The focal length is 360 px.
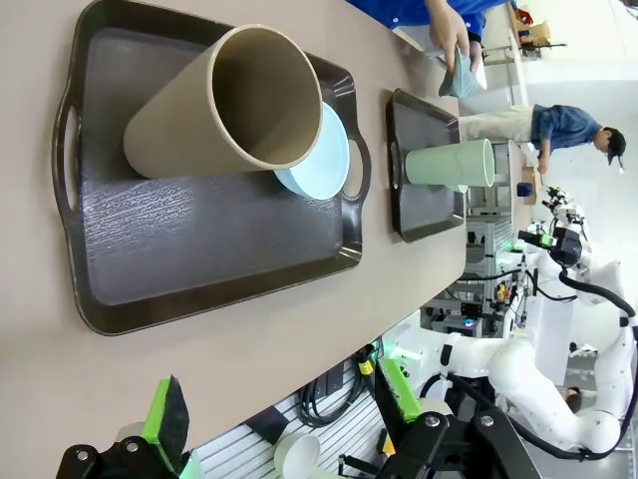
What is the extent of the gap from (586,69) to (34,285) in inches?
160.82

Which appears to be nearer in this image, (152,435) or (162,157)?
(152,435)

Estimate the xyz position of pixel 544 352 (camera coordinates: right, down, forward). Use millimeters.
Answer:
(1580, 715, 2014)

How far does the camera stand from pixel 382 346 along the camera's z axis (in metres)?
0.94

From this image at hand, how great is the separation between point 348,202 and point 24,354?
0.44m

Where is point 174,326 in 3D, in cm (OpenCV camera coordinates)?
(-13.2, 7.7, 32.8)

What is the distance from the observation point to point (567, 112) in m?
1.86

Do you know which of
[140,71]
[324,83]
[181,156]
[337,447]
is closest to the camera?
[181,156]

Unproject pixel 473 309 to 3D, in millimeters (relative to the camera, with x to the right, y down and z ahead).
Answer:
(1080, 419, 2221)

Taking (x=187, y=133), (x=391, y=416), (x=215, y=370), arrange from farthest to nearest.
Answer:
(x=215, y=370) > (x=187, y=133) > (x=391, y=416)

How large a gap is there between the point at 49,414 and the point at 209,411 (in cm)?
17.9

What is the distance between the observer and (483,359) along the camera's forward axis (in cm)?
83.2

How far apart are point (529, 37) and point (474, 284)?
295.1 centimetres

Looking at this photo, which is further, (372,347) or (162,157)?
(372,347)

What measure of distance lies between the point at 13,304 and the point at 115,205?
12.2 cm

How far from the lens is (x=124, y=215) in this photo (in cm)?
28.1

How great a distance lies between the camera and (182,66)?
1.020ft

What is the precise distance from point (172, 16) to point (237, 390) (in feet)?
1.32

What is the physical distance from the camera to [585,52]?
8.850 feet

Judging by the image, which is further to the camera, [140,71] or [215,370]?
[215,370]

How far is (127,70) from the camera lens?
0.27 metres

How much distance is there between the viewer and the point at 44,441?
8.57 inches

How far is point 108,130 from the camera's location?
0.860ft
